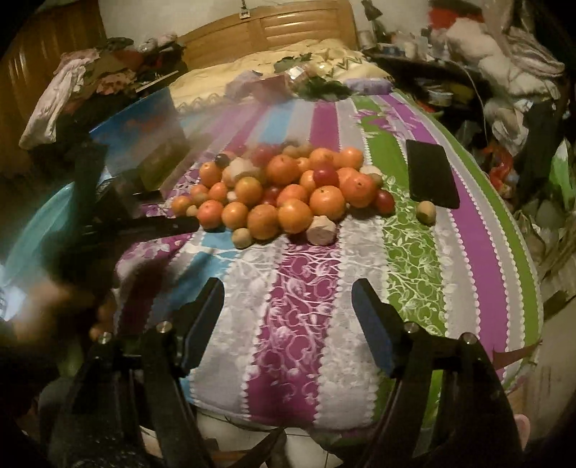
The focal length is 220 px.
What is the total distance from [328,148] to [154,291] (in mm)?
358

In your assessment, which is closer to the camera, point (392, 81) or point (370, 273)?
point (370, 273)

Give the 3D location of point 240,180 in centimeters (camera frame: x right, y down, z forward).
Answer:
(-5.6, -6.2, 27.5)

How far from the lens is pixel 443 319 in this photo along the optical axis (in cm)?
14.9

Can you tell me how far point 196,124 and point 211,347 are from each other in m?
0.716

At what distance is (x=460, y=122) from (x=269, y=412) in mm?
1502

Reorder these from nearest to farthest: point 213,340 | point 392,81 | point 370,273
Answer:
point 213,340 → point 370,273 → point 392,81

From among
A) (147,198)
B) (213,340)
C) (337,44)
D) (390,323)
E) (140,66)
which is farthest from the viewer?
(140,66)

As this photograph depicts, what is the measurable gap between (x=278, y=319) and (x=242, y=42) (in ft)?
6.329

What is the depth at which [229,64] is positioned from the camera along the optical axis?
1103mm

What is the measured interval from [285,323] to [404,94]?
2.623ft

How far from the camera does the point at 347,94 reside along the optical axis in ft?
1.908

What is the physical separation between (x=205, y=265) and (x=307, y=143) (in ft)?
0.751

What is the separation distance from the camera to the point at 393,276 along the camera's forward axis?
7.56 inches

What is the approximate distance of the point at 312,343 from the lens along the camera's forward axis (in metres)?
0.167

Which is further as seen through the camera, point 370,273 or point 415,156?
point 415,156

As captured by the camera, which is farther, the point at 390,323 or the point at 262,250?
the point at 262,250

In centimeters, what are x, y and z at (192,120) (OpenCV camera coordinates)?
(-34.3, -40.8, 71.2)

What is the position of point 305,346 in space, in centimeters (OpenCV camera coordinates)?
(1.8, 9.8, 16.6)

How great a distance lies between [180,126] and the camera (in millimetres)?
411

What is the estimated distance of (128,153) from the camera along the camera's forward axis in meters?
0.286

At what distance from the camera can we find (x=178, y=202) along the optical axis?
31.7cm

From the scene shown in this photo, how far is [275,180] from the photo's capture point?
28.9 cm
